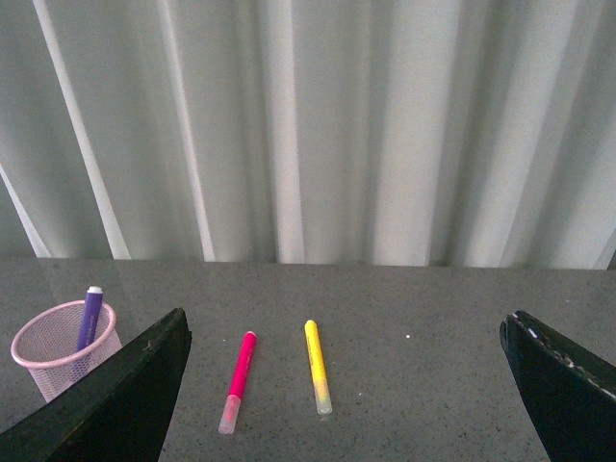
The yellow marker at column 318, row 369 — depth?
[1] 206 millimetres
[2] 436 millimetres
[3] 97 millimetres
[2] 436 millimetres
